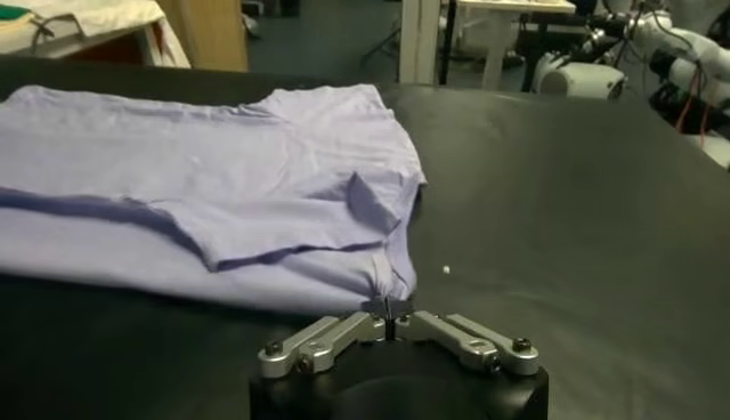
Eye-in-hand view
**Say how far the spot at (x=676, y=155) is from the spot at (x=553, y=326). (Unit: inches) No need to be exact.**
13

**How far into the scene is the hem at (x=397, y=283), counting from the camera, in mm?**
264

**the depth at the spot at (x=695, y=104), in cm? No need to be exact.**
156

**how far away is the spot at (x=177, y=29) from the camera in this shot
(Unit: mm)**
2022

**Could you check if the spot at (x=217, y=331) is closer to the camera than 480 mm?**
yes

